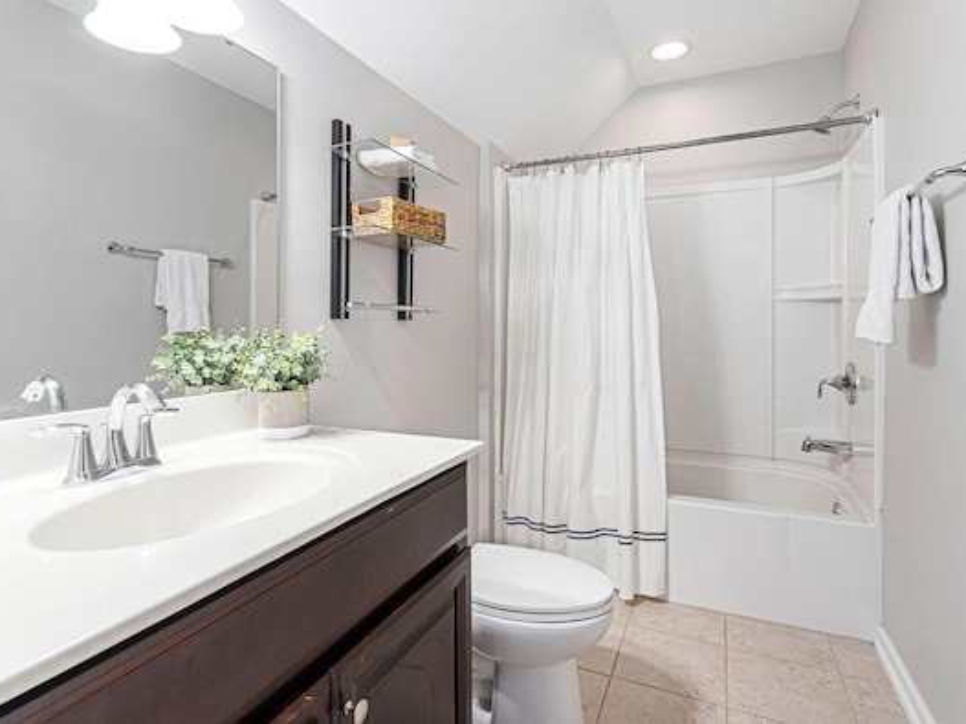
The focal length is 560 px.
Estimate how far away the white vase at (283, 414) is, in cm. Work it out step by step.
Edges: (256, 414), (309, 414)
True size ≈ 11.9 cm
Size in pixels = 309 - 256 = 53 px
Distance = focal length × true size / size in pixels = 560 × 11.9 / 53 = 125.7 cm
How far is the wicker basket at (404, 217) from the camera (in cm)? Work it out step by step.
Edges: (351, 214), (447, 224)
True size ≈ 27.4 cm
Size in pixels = √((447 - 351)² + (224 - 214)²) = 97 px
Distance = focal length × true size / size in pixels = 560 × 27.4 / 97 = 158.2 cm
